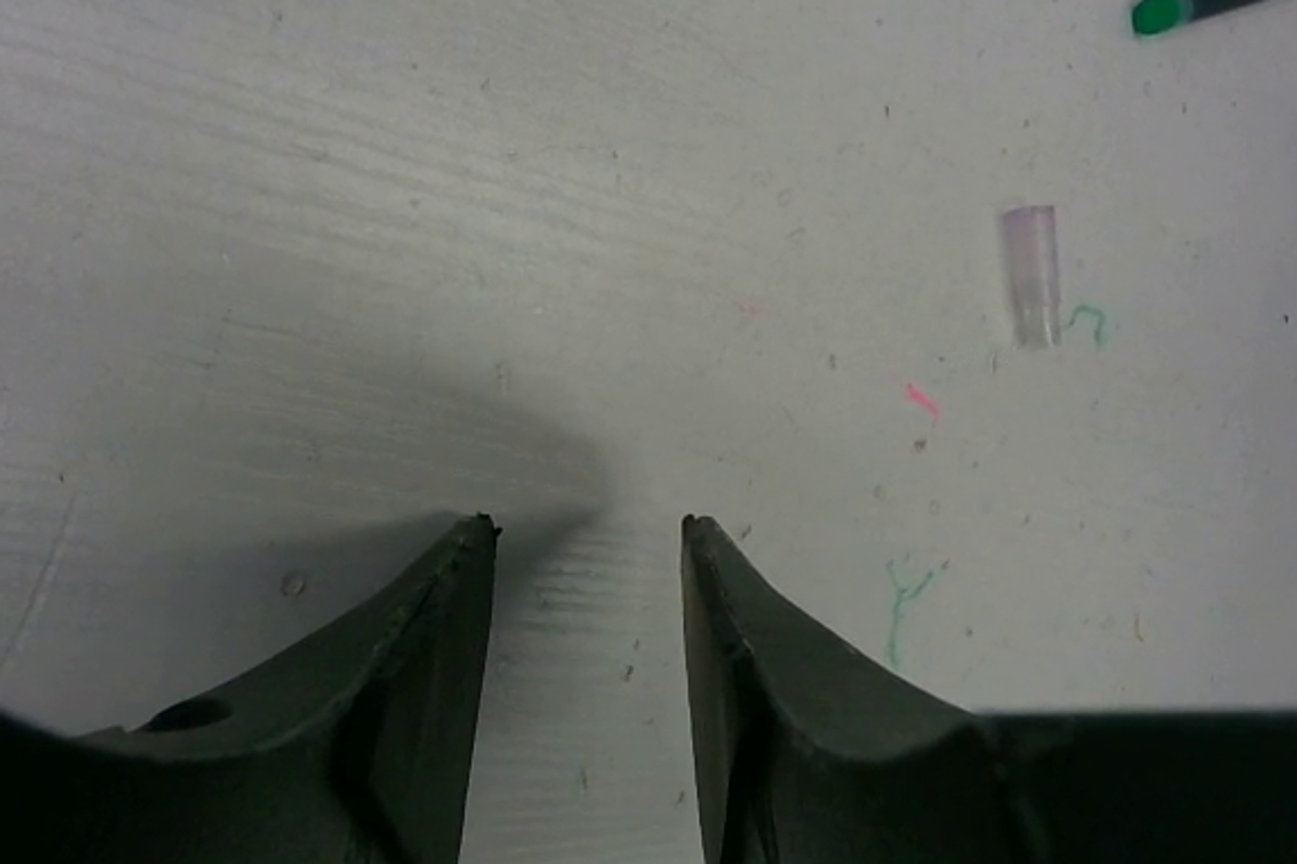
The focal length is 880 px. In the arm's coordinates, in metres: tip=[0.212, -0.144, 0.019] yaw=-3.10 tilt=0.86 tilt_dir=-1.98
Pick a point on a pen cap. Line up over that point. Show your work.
Pen cap: pixel (1027, 228)
Going straight down, the gripper lands at: (569, 521)
Error right in the image ~ 0.119 m
Error up in the image ~ 0.059 m
Image right, in the arm's axes = (cos(yaw), sin(yaw)) = (cos(-3.10), sin(-3.10)) = (-0.999, -0.042)
Image up, in the arm's axes = (-sin(yaw), cos(yaw)) = (0.042, -0.999)
Move = error right * image right + error up * image up = 0.119 * (-0.999, -0.042) + 0.059 * (0.042, -0.999) = (-0.116, -0.064) m
New position = tip + move = (0.212, -0.144) + (-0.116, -0.064) = (0.096, -0.208) m
Distance to move = sqrt((-0.116)**2 + (-0.064)**2) = 0.132 m
Lined up to begin with (within 0.02 m)? 0.132 >= 0.02, so no
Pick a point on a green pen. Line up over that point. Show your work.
Green pen: pixel (1167, 12)
Going straight down, the gripper lands at: (569, 521)
Error right in the image ~ 0.158 m
Error up in the image ~ 0.114 m
Image right, in the arm's axes = (cos(yaw), sin(yaw)) = (cos(-3.10), sin(-3.10)) = (-0.999, -0.042)
Image up, in the arm's axes = (-sin(yaw), cos(yaw)) = (0.042, -0.999)
Move = error right * image right + error up * image up = 0.158 * (-0.999, -0.042) + 0.114 * (0.042, -0.999) = (-0.153, -0.121) m
New position = tip + move = (0.212, -0.144) + (-0.153, -0.121) = (0.059, -0.265) m
Distance to move = sqrt((-0.153)**2 + (-0.121)**2) = 0.195 m
Lined up to begin with (within 0.02 m)? 0.195 >= 0.02, so no
